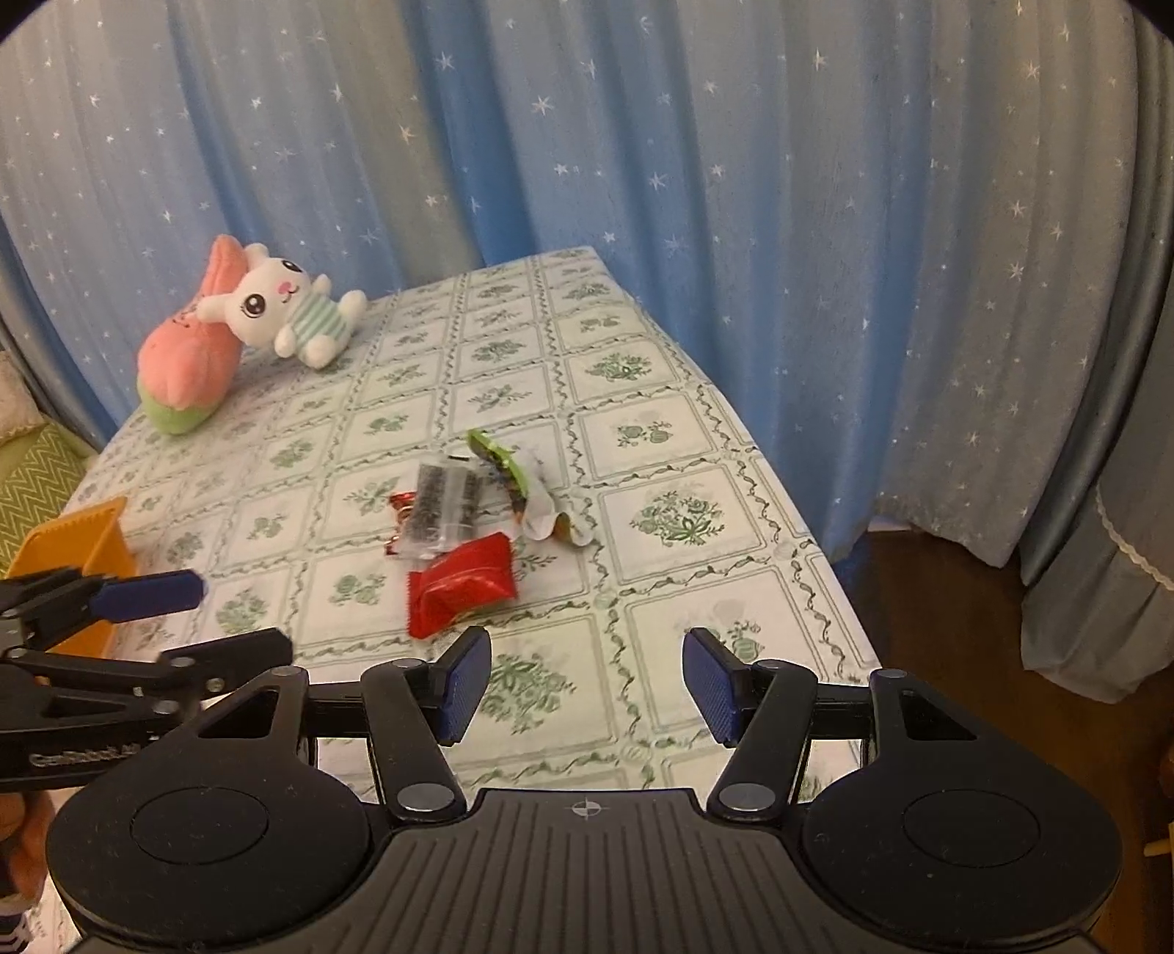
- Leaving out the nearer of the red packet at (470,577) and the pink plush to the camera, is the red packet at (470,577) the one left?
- No
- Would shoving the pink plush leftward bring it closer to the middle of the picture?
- No
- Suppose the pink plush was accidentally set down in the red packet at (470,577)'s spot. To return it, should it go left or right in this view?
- Left
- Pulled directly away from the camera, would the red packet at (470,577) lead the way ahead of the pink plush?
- No
